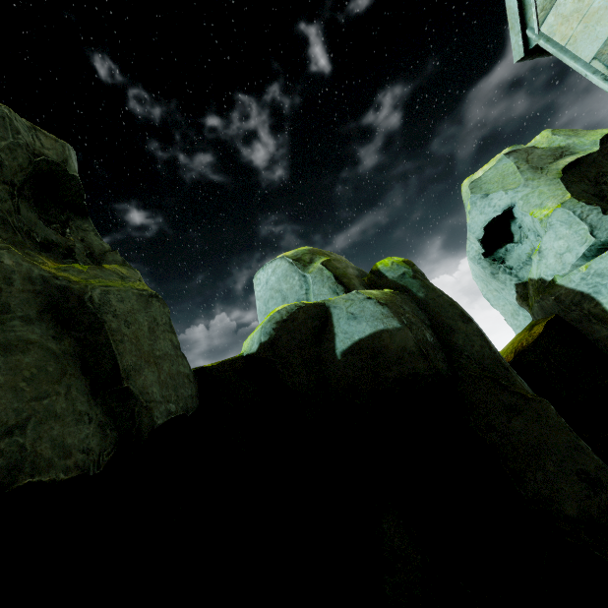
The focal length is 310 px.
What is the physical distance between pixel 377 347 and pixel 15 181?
13.9 feet

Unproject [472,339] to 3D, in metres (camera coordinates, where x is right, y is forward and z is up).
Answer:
(2.43, 4.53, -0.52)

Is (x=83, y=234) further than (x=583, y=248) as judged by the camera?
No

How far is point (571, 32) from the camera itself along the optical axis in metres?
3.68

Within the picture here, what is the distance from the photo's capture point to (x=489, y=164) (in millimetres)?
7809

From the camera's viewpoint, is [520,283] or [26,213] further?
[520,283]

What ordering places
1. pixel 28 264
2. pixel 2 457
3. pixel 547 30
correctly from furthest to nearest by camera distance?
1. pixel 547 30
2. pixel 28 264
3. pixel 2 457

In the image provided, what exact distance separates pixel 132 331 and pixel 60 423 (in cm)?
107

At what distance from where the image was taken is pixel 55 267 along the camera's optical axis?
313 cm

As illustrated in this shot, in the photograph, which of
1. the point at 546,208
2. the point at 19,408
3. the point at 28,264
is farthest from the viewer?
the point at 546,208

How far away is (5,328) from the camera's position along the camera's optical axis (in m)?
2.36

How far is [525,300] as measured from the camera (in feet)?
21.4

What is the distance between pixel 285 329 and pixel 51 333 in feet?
8.60

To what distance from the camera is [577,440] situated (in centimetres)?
351

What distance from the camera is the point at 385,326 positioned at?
4.01 m

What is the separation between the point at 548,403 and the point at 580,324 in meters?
2.01

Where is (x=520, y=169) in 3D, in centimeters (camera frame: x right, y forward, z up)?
(422, 611, 261)

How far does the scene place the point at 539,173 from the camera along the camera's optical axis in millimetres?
5854

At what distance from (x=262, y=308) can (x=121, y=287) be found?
3335 millimetres

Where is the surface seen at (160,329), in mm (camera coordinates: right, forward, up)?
(-1683, 3709, -296)

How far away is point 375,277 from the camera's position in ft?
18.2

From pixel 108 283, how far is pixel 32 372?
3.97 ft

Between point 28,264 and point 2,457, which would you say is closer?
point 2,457
